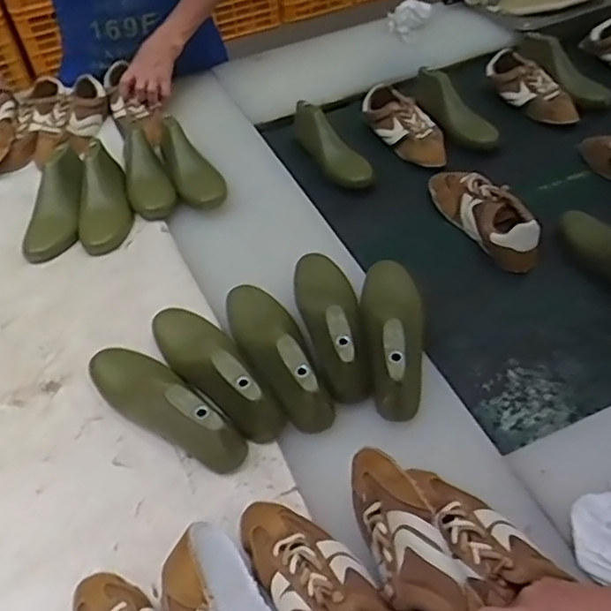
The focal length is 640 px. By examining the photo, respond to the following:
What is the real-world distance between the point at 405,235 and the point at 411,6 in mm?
775

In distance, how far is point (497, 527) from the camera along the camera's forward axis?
2.074 ft

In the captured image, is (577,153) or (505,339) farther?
(577,153)

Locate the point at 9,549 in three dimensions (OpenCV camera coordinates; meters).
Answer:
(-0.320, 0.264, 0.687)

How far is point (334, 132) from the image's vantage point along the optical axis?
120.1 cm

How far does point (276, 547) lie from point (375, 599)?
108mm

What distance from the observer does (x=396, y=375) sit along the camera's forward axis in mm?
717

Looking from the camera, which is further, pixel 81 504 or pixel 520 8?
pixel 520 8

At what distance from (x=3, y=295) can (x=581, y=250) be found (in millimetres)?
886

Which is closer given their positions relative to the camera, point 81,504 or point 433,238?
point 81,504

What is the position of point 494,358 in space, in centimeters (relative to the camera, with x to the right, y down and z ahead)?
(26.2, 7.3, 88.1)

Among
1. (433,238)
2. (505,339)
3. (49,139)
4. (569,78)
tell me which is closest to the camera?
(505,339)

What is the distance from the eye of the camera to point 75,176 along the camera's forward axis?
41.47 inches

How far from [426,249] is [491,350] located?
0.734 feet

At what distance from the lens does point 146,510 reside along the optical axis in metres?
0.715

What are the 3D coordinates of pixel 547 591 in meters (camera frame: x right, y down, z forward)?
(0.203, 0.240, 0.534)

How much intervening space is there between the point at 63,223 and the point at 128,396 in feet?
1.250

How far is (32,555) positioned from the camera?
684mm

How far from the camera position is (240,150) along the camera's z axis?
1.191 meters

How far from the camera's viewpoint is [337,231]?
1.047 meters

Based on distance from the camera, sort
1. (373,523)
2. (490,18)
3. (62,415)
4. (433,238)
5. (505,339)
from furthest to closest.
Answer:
1. (490,18)
2. (433,238)
3. (505,339)
4. (62,415)
5. (373,523)

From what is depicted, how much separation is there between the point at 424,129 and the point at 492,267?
1.179 ft

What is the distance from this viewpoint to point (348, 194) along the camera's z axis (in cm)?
115.5
